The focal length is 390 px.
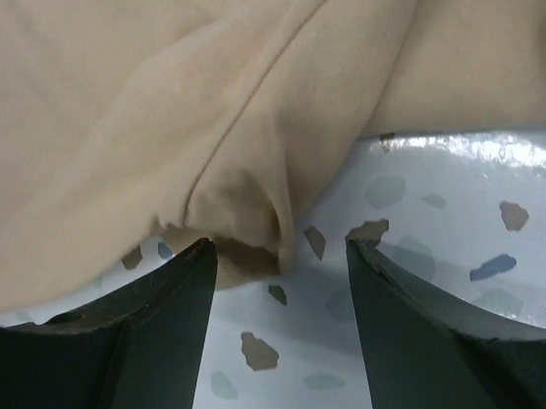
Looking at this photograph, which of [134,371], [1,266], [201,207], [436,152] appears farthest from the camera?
[1,266]

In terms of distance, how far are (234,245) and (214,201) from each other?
0.129ft

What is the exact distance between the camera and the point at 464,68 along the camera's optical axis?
11.5 cm

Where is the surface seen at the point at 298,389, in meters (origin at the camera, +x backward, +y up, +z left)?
(-0.163, -0.079, -0.011)

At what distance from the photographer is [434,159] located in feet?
0.459

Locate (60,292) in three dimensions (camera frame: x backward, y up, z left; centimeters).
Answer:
(-17.0, -3.9, 9.3)

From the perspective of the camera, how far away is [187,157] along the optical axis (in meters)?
0.128

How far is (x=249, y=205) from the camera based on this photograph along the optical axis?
0.403 feet

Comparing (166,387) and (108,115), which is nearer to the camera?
(166,387)

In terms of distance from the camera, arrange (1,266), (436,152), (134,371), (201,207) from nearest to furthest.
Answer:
(134,371) → (201,207) → (436,152) → (1,266)

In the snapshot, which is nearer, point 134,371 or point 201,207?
point 134,371

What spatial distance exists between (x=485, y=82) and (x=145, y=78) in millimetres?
109

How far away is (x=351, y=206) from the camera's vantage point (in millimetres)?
151

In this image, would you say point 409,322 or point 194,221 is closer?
point 409,322

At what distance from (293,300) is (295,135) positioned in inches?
2.96

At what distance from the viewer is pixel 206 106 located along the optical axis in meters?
0.125

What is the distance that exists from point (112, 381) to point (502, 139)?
0.137 m

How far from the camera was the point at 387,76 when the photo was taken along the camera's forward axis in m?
0.117

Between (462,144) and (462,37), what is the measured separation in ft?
0.125

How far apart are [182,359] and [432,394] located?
0.065 meters

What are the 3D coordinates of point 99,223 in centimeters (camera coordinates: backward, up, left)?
(-15.5, -0.7, 6.9)

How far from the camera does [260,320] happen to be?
166 mm

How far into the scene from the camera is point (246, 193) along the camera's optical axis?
4.73 inches
